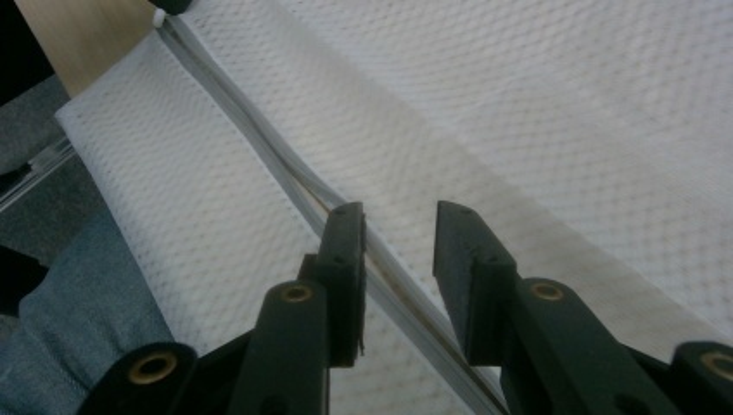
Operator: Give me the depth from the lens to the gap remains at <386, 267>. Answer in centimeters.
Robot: 16.8 cm.
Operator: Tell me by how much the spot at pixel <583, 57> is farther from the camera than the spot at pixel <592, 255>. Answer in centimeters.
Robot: 2.9 cm.
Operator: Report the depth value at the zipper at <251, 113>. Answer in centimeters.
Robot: 21.2 cm.
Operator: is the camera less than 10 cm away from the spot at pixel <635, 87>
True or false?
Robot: False.
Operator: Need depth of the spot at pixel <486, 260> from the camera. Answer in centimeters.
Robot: 6.9 cm.
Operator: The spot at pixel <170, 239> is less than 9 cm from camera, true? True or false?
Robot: False.
